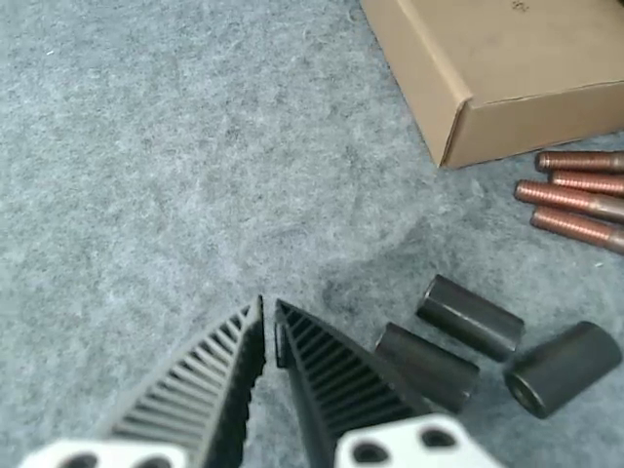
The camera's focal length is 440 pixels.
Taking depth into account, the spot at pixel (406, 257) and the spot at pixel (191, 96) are 5.7 in apart.
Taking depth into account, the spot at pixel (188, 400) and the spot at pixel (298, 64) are 7.7 in apart.
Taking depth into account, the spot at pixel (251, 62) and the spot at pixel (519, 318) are 7.2 in apart.
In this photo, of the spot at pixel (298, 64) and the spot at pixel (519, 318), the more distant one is the spot at pixel (298, 64).
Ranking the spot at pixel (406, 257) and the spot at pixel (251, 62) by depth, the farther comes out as the spot at pixel (251, 62).
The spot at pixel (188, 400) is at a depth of 3.4 in.
